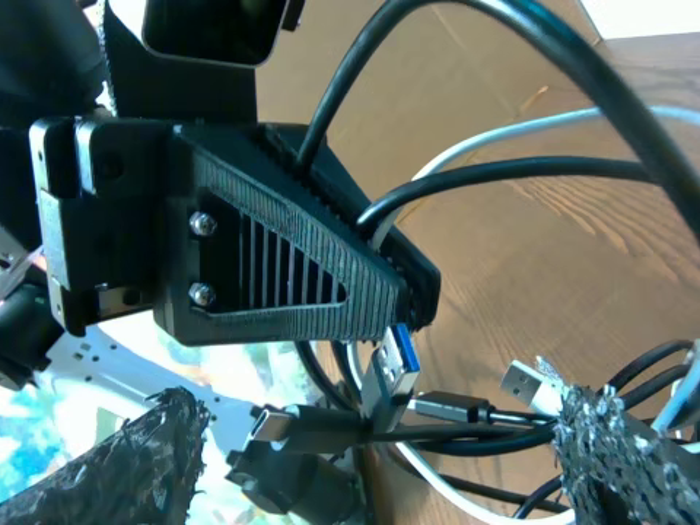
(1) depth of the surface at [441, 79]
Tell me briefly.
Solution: Roughly 906mm from the viewpoint.
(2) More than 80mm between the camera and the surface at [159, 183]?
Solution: Yes
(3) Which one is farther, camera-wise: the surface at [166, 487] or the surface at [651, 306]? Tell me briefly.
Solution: Looks like the surface at [651, 306].
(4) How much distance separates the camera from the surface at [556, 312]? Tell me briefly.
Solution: I'd estimate 516mm.
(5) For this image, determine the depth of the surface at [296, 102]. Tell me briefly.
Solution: Close to 897mm.
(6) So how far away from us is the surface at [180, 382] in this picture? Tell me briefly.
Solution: It's about 471mm away.
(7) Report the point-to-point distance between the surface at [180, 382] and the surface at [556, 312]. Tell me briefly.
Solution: Estimated: 403mm.
